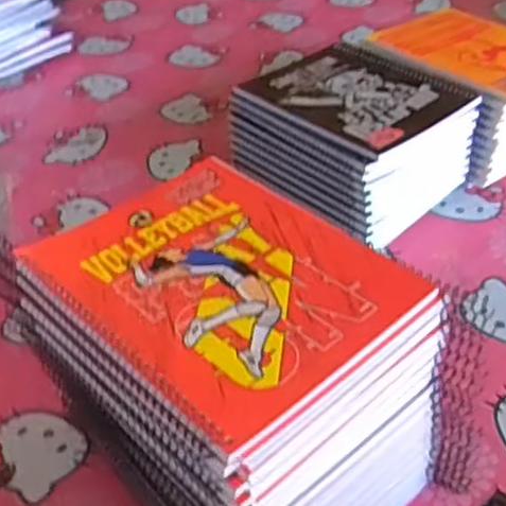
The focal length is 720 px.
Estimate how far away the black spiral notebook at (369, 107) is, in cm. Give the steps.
Edge pixels: (232, 95), (479, 96)
Real size ≈ 24.8 cm
Size in pixels = √((479 - 232)² + (96 - 95)²) = 247 px
Depth = focal length × real size / size in pixels = 720 × 24.8 / 247 = 72.3 cm
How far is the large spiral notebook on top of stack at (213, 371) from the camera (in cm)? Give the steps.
Edge pixels: (20, 246), (251, 459)
Real size ≈ 17.6 cm
Size in pixels = √((251 - 20)² + (459 - 246)²) = 314 px
Depth = focal length × real size / size in pixels = 720 × 17.6 / 314 = 40.4 cm
